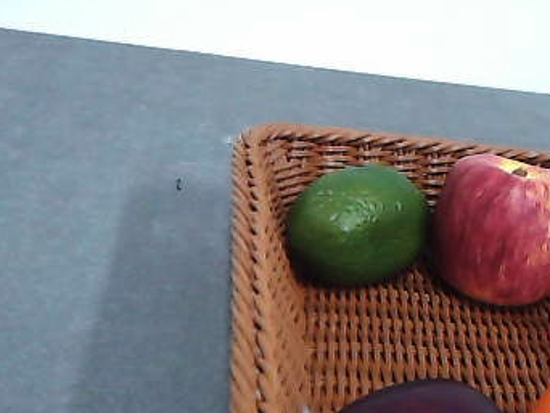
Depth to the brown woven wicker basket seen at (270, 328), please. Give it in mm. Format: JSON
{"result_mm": 240}
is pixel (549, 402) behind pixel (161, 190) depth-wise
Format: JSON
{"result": false}
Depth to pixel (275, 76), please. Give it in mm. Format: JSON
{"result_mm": 693}
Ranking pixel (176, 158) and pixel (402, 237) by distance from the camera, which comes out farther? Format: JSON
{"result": "pixel (176, 158)"}
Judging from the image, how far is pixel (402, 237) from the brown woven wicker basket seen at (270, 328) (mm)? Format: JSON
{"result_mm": 128}
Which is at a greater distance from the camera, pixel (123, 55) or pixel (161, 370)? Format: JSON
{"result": "pixel (123, 55)"}
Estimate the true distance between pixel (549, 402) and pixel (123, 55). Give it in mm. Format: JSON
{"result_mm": 548}
